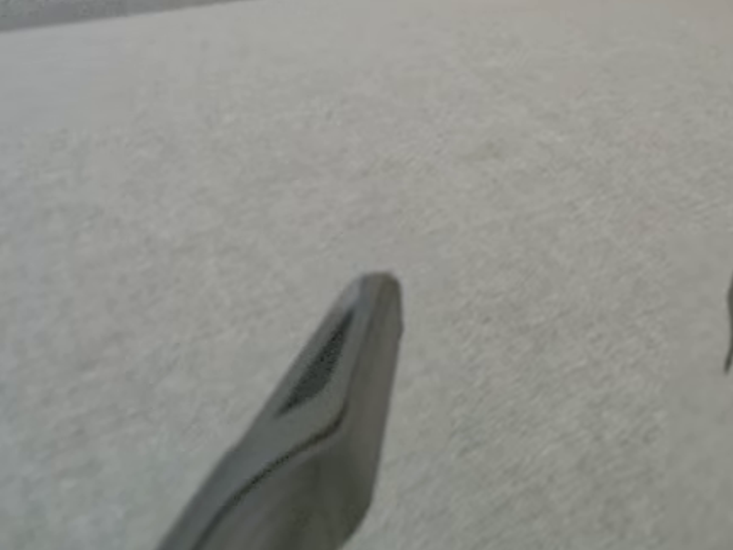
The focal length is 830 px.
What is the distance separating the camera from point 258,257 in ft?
0.648

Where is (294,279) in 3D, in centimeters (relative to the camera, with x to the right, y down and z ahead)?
(-1.5, 0.1, 19.2)

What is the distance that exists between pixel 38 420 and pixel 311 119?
119 millimetres

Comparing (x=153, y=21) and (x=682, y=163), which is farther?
(x=153, y=21)

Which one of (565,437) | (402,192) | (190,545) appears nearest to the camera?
(190,545)

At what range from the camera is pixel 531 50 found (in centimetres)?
29.6

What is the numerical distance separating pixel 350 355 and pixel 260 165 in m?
0.144

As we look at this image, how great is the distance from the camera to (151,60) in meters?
0.291

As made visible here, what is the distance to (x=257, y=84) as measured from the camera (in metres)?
0.271

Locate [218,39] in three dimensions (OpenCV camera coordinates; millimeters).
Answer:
(-51, -84, 309)

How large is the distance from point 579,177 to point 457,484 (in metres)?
0.106

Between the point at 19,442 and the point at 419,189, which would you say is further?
the point at 419,189

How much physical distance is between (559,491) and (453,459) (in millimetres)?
20

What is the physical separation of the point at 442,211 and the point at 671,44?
0.517 ft

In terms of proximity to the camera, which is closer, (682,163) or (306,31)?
(682,163)

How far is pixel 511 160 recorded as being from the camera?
0.753ft

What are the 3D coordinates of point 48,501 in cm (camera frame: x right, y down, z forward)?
(-5.0, 3.6, 15.0)

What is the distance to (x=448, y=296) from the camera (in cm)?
18.6

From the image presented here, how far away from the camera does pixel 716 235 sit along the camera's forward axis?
204mm

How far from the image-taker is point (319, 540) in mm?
81

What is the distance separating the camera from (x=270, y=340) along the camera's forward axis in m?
0.177

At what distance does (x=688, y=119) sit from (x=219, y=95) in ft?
0.481

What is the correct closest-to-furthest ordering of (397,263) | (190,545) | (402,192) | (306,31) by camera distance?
1. (190,545)
2. (397,263)
3. (402,192)
4. (306,31)
